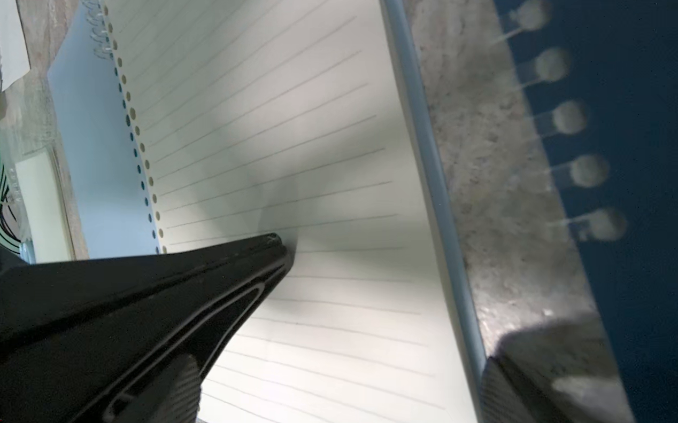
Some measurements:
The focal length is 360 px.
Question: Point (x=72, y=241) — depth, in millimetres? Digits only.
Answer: 350

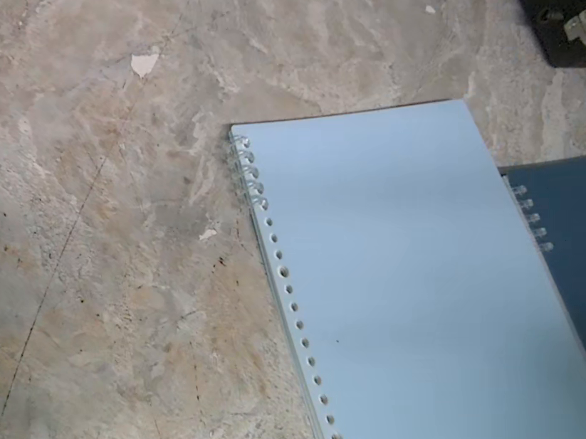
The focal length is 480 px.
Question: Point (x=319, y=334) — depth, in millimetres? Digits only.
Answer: 287

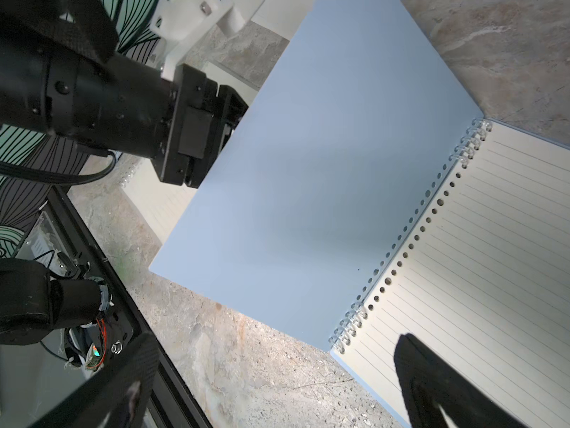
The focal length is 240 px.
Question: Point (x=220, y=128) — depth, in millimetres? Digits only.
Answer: 154

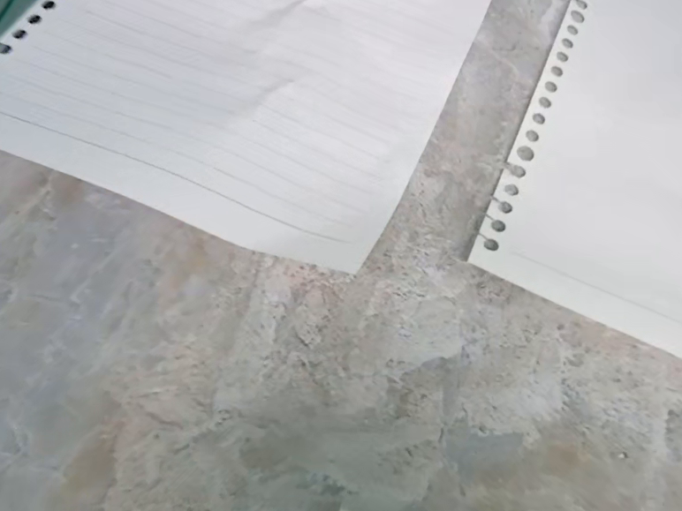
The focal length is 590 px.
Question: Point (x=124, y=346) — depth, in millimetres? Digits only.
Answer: 196

